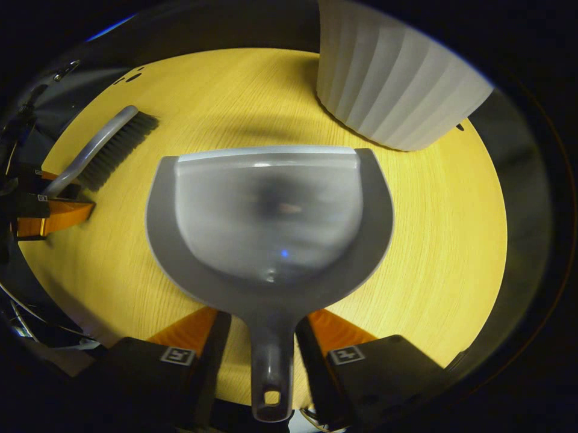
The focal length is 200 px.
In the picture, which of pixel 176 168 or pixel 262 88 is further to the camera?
pixel 262 88

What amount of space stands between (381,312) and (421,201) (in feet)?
0.48

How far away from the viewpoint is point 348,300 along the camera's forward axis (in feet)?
0.50

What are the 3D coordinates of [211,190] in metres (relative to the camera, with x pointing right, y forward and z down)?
(-0.068, 0.160, -0.026)

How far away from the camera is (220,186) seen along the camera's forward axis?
162mm

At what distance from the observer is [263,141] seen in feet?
0.62

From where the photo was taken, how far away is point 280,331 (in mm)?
99

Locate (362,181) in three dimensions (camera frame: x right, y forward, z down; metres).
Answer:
(0.072, 0.174, -0.038)

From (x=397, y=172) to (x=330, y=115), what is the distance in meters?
0.12

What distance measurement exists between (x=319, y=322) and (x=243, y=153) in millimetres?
161

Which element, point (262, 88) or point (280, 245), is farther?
point (262, 88)

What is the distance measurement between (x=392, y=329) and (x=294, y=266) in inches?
5.45

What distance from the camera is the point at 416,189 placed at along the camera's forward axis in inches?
7.69

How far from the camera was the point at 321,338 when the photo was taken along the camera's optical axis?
0.09 meters

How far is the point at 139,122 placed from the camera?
160 millimetres

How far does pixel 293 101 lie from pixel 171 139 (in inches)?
6.51

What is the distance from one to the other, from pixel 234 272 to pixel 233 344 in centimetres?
8.1

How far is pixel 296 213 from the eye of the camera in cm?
16.4

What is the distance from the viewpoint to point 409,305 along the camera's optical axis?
0.15 metres

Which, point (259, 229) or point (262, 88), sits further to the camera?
point (262, 88)

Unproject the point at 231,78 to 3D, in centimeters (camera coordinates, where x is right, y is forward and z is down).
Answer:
(-7.9, 22.3, -25.5)
